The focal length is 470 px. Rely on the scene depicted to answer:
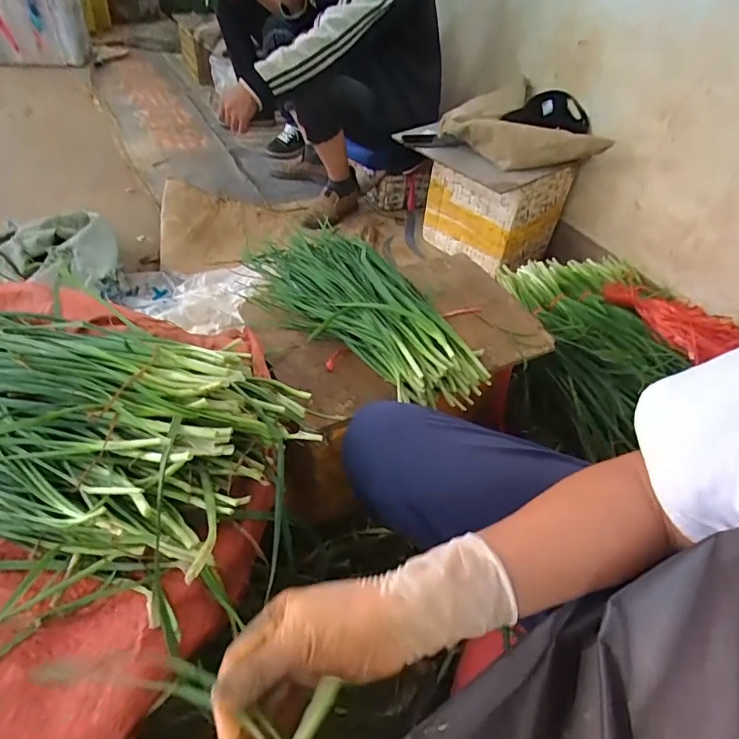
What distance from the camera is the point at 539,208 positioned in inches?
55.78

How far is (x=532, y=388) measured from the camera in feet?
3.140

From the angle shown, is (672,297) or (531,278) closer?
(531,278)

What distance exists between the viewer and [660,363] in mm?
894

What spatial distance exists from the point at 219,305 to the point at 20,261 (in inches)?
22.25

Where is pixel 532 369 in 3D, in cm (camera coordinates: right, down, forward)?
(33.3, 0.1, 94.9)

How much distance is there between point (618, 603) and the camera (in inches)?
11.77

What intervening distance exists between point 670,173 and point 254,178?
1367 mm

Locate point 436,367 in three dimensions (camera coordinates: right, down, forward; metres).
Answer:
(0.094, -0.002, 0.652)

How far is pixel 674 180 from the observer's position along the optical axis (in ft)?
3.792

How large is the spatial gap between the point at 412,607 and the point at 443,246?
144.3cm

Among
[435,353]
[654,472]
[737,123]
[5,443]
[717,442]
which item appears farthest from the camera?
[737,123]

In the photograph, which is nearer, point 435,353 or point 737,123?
point 435,353

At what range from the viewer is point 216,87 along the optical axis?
7.247 ft

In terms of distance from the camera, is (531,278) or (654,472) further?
(531,278)

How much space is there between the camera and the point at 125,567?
1.408ft

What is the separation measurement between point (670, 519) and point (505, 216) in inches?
48.54

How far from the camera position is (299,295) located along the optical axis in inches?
31.14

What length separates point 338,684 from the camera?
0.291 m

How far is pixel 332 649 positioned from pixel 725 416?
0.908 feet

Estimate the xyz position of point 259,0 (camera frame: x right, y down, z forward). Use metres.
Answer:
(-0.341, -1.141, 1.440)

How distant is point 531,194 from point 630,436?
2.643ft

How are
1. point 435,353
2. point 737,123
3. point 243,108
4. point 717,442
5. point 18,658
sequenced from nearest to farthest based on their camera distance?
point 717,442 < point 18,658 < point 435,353 < point 737,123 < point 243,108
